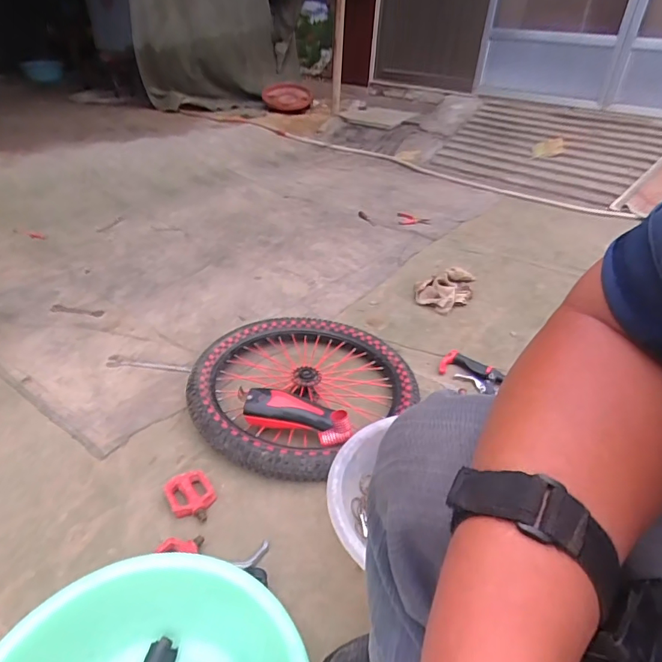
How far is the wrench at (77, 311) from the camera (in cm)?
133.6
